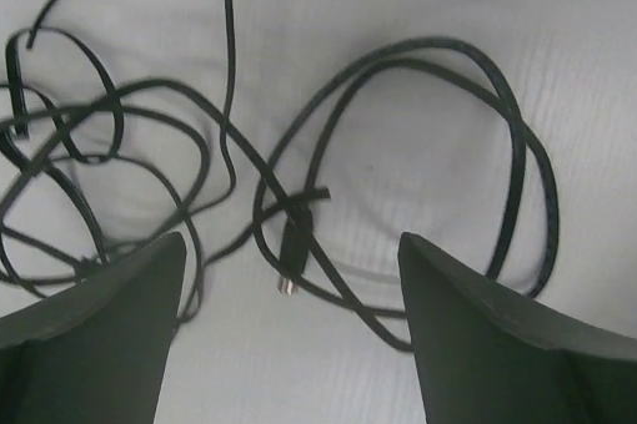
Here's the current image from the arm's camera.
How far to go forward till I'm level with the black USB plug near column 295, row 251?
roughly 2.6 inches
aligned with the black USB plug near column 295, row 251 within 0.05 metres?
no
